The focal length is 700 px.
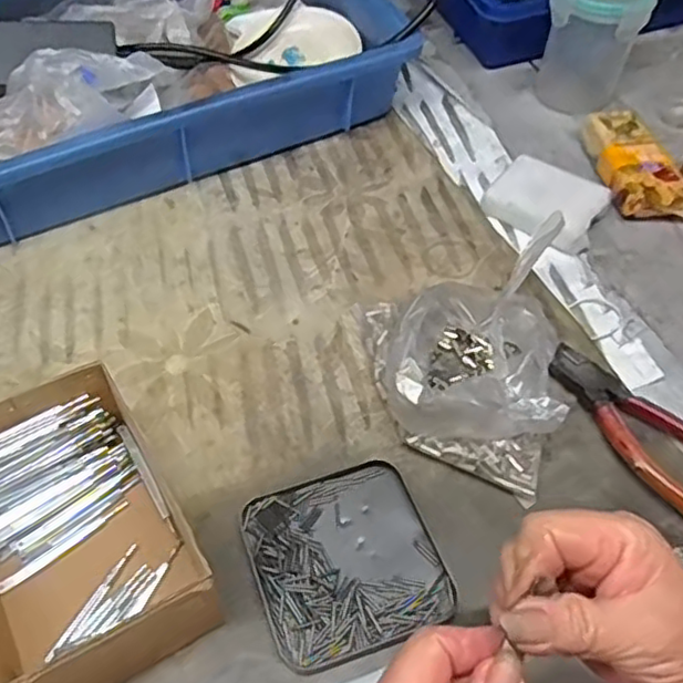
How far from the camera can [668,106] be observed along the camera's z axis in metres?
0.658

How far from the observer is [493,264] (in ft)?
1.777

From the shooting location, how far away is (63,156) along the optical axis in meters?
0.495

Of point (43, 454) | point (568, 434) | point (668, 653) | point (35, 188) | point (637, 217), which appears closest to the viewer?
point (668, 653)

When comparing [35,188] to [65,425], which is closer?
[65,425]

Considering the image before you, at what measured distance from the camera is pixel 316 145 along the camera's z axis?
0.620 m

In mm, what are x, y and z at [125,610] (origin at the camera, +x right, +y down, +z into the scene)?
(-116, 145, 364)

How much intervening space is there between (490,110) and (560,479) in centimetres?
36.2

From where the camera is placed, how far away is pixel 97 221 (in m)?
0.549

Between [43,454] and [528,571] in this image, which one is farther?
[43,454]

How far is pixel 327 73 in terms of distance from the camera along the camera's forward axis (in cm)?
55.9

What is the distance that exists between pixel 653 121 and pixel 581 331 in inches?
10.26

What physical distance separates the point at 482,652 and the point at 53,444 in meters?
0.259

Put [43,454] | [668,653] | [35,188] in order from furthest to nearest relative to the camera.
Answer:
[35,188] → [43,454] → [668,653]

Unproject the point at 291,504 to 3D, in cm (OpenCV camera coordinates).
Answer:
(-3.0, 9.7, 41.4)

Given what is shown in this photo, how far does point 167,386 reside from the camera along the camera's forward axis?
1.519 feet

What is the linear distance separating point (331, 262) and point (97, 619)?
0.300 metres

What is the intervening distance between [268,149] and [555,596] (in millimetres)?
433

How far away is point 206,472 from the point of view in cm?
42.7

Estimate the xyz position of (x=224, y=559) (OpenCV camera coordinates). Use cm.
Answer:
(-6.7, 12.4, 39.0)

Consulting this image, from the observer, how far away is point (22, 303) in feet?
1.641

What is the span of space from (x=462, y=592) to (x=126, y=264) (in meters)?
0.334

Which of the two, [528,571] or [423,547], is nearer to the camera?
[528,571]
